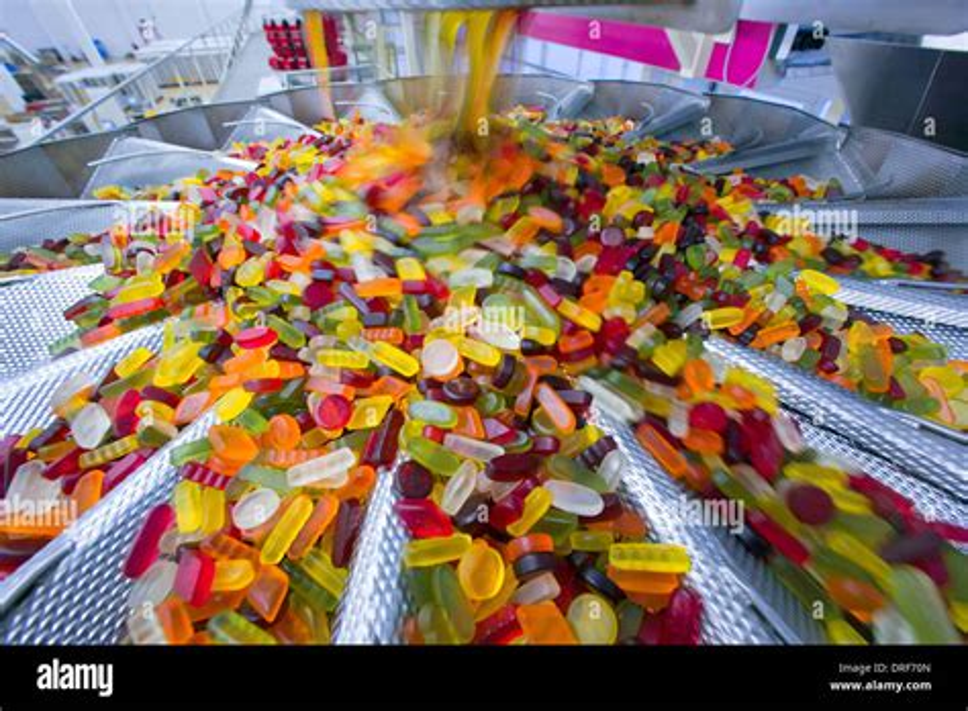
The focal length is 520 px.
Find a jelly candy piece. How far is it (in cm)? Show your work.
Location: (650, 556)
Endpoints: (609, 554), (689, 560)
Span in the image = sqrt((689 - 609)^2 + (560 - 554)^2) = 80 px
True span ≈ 3.0 cm
Distance from the camera = focal length * true span / span in the image = 520 * 3.0 / 80 = 19.5 cm
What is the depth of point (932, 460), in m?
0.223
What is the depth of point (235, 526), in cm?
20.7
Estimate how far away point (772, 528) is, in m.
0.205
